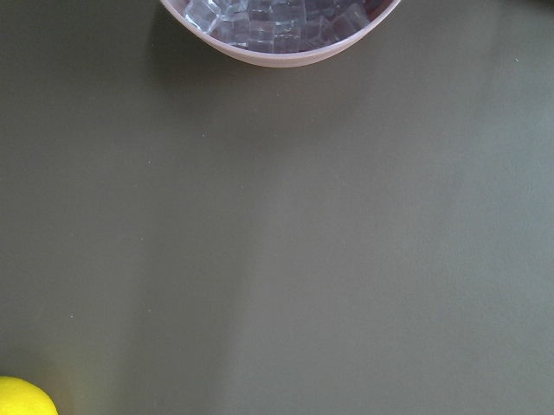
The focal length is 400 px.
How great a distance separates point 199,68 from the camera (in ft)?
1.192

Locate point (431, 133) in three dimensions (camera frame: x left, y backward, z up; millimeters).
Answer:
(-137, -357, 65)

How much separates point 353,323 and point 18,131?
1.153 feet

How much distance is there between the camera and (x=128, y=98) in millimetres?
364

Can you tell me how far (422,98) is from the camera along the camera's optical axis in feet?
1.174

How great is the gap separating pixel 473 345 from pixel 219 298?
230mm

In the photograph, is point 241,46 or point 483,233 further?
point 483,233

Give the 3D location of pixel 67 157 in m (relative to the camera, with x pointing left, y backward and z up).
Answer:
(0.192, -0.365, 0.044)

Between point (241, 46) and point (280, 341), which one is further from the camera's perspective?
point (280, 341)

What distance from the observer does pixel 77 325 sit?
1.193 feet

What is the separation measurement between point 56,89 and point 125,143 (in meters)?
0.081

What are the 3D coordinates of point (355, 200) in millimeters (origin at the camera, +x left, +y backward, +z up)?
(-69, -358, 5)

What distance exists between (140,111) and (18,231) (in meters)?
0.157

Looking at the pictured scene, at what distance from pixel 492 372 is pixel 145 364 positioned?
12.20 inches

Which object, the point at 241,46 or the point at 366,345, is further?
the point at 366,345

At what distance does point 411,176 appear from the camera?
35.7 centimetres

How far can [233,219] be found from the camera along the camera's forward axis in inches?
14.22

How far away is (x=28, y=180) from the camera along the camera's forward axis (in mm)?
366

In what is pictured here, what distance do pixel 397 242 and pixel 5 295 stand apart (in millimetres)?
360

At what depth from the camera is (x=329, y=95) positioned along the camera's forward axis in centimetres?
36.0

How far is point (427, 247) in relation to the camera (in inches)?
14.03
